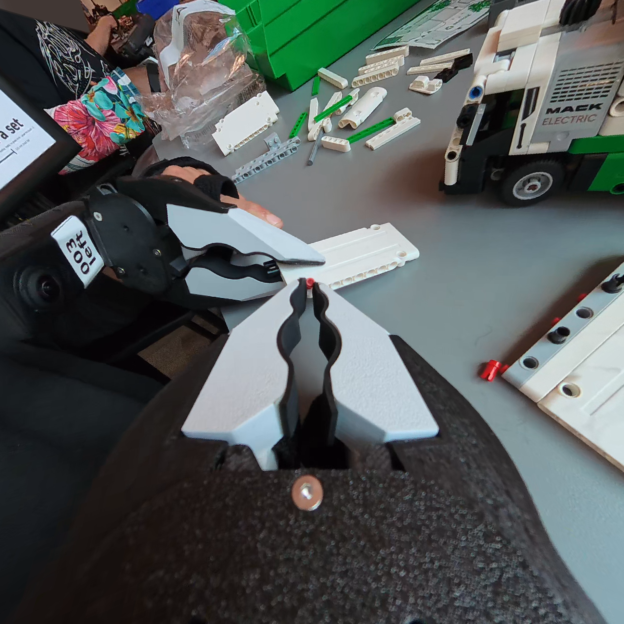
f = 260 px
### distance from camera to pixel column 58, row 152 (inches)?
16 inches

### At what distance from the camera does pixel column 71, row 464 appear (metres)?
0.18 metres

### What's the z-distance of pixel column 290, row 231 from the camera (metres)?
0.24 metres

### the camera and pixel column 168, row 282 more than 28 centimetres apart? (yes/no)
no

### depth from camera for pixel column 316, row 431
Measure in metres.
0.15 metres

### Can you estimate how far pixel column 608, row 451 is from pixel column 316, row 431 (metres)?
0.12 metres

